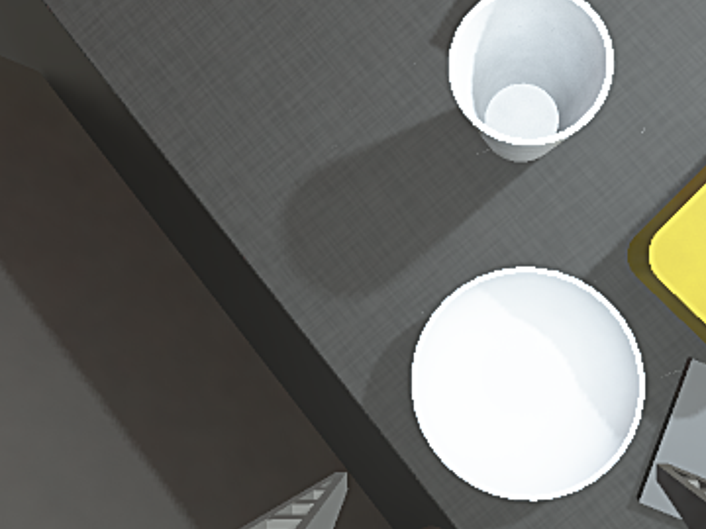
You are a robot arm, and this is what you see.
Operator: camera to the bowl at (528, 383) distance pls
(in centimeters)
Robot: 36.2cm
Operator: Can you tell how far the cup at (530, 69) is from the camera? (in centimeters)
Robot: 33.8cm
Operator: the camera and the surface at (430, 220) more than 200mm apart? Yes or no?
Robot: yes
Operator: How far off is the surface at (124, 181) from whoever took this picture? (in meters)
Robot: 1.186m
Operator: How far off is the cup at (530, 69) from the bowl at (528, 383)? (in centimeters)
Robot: 21.0cm
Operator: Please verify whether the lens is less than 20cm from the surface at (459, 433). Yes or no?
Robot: no
